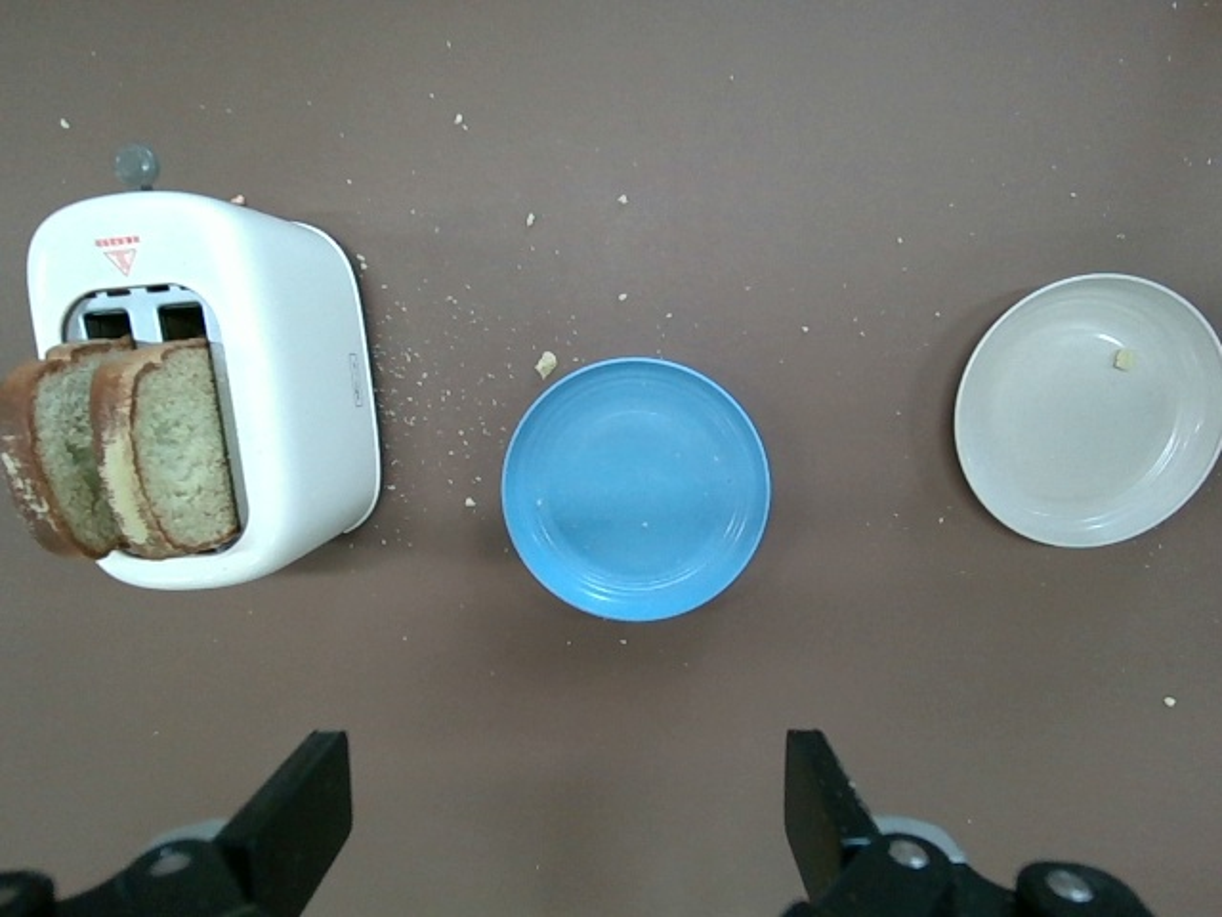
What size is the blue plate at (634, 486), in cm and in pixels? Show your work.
Actual size ~ 19.7 cm
Opposite edges: (503, 489), (768, 489)
Apparent size = 768 - 503 = 265 px
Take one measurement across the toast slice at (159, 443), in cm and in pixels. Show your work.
Actual size ~ 10.2 cm
Opposite edges: (143, 349), (178, 554)
Apparent size = sqrt((178 - 143)**2 + (554 - 349)**2) = 208 px
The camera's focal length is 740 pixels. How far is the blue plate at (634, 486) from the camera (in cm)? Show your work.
Distance = focal length * actual size / apparent size = 740 * 19.7 / 265 = 55.0 cm
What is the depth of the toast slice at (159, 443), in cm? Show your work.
Distance = focal length * actual size / apparent size = 740 * 10.2 / 208 = 36.3 cm
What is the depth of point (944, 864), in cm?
10.2
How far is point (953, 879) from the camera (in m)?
0.10
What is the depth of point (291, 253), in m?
0.45
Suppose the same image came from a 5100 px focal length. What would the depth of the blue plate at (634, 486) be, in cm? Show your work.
Distance = focal length * actual size / apparent size = 5100 * 19.7 / 265 = 379.1 cm
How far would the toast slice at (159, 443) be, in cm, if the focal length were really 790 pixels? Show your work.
Distance = focal length * actual size / apparent size = 790 * 10.2 / 208 = 38.7 cm
